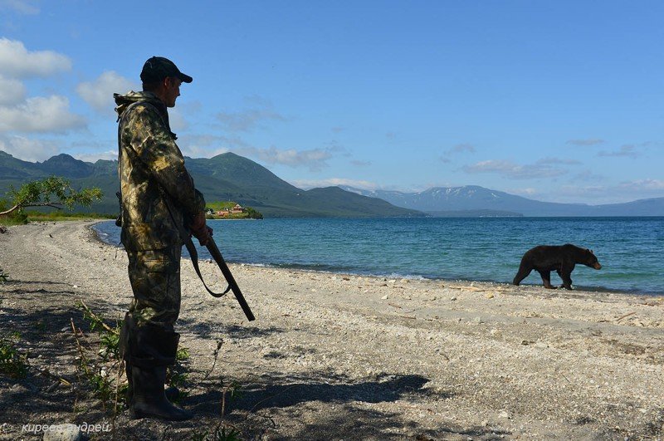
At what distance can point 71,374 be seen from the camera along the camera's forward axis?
5.14m

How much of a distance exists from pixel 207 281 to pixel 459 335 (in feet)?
34.2

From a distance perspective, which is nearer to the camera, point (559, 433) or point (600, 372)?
point (559, 433)

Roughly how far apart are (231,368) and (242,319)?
147 inches

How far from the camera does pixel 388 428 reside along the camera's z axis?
4328 mm

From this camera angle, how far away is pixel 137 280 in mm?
3988

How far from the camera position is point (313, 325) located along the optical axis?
381 inches

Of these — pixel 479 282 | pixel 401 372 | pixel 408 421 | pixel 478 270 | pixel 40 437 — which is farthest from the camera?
pixel 478 270

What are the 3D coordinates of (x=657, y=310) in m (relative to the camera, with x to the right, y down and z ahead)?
(8.98, 2.47, 13.62)

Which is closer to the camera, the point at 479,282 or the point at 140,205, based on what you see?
the point at 140,205

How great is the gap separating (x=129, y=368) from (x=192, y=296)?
8455mm

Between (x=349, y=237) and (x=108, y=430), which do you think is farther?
(x=349, y=237)

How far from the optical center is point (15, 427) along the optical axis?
3.64 meters

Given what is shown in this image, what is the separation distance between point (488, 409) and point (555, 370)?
2221 millimetres

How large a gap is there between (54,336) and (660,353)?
9.61 m

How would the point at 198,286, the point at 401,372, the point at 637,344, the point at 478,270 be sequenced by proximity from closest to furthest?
the point at 401,372
the point at 637,344
the point at 198,286
the point at 478,270

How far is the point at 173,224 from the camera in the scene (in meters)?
4.08

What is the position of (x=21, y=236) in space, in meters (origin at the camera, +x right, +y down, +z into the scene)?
(-23.85, 1.21, 37.94)

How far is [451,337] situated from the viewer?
896cm

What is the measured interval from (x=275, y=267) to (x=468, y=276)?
1055cm

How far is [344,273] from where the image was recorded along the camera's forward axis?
25422mm

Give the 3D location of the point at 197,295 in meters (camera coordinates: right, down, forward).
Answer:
(-3.48, 1.94, 12.83)

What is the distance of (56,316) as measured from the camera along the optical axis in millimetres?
8023
